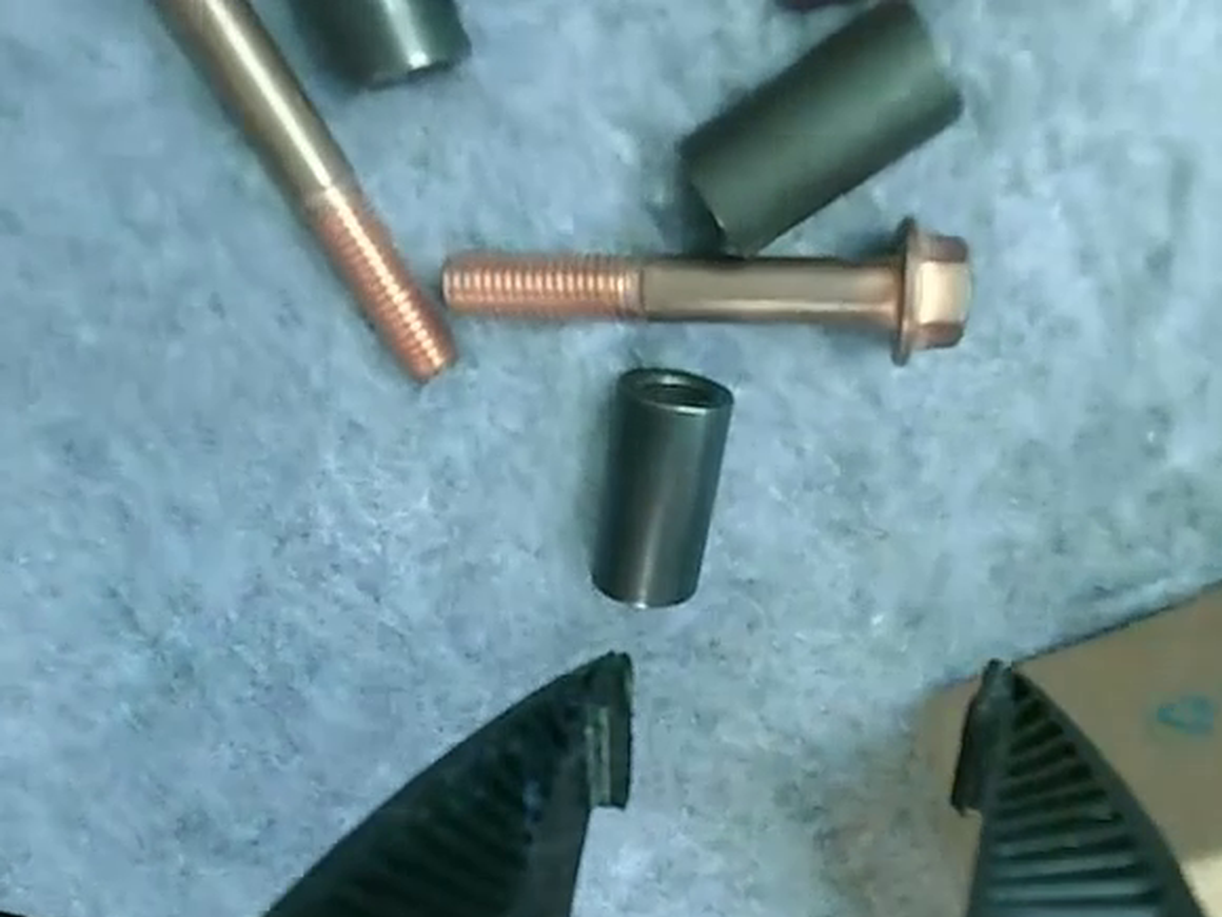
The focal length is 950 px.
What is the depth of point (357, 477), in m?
0.158
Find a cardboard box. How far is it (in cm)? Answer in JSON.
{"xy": [1210, 700], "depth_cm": 14.0}
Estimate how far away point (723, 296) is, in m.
0.135
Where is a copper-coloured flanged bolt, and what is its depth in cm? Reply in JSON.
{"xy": [911, 294], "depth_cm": 12.9}
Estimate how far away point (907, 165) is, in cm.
13.5
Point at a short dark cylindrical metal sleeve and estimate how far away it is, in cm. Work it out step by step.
Position in the image: (671, 416)
Edge pixels: (637, 606), (679, 371)
Apparent size = sqrt((679 - 637)^2 + (606 - 371)^2) = 239 px
True size: about 3.7 cm
Depth = focal length * true size / apparent size = 950 * 3.7 / 239 = 14.7 cm
